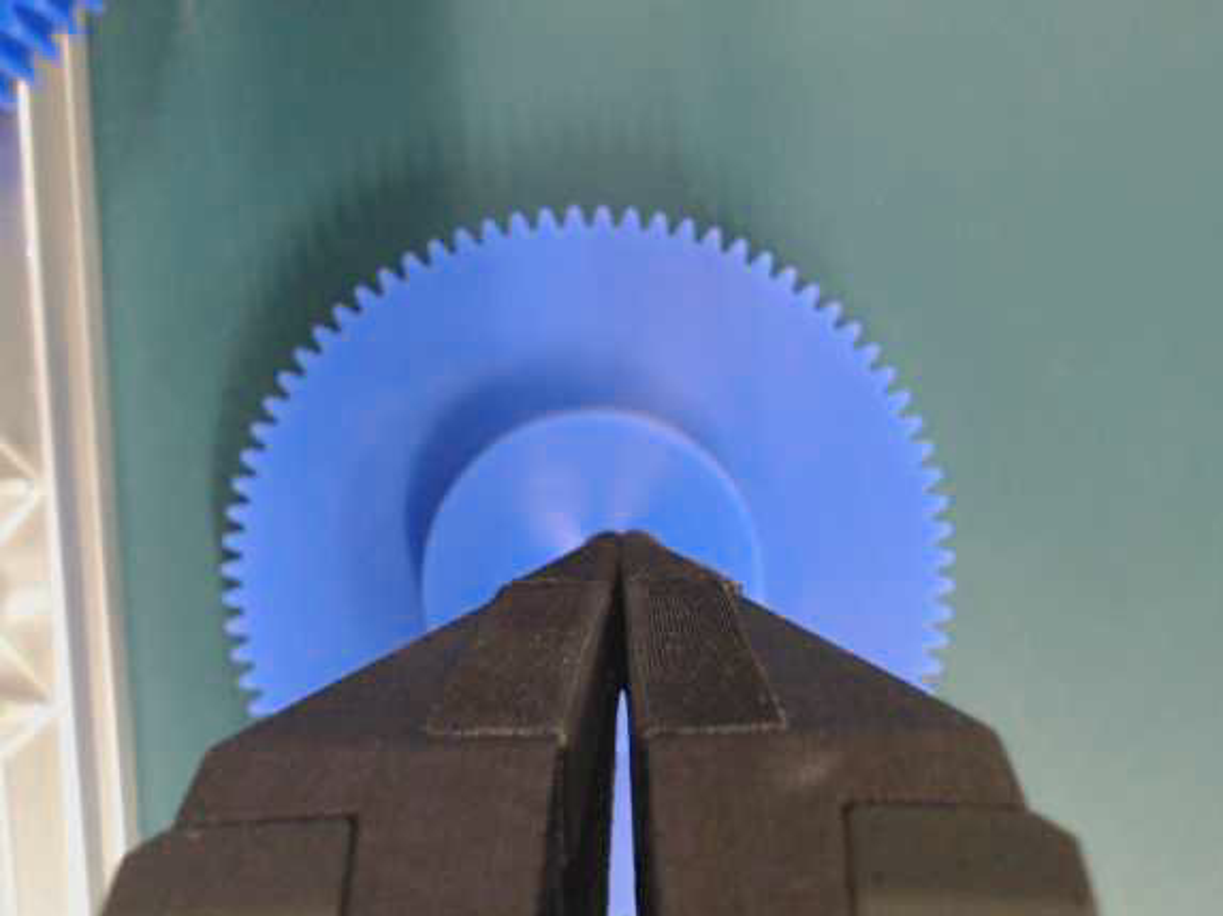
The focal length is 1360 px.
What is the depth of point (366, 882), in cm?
8.7
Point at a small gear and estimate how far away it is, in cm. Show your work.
Pixel: (566, 378)
Edge pixels: (246, 469), (916, 436)
Apparent size = sqrt((916 - 246)^2 + (469 - 436)^2) = 671 px
Physical size ≈ 11.9 cm
Distance from the camera = focal length * physical size / apparent size = 1360 * 11.9 / 671 = 24.1 cm
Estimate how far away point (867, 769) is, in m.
0.092
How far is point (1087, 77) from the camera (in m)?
0.258
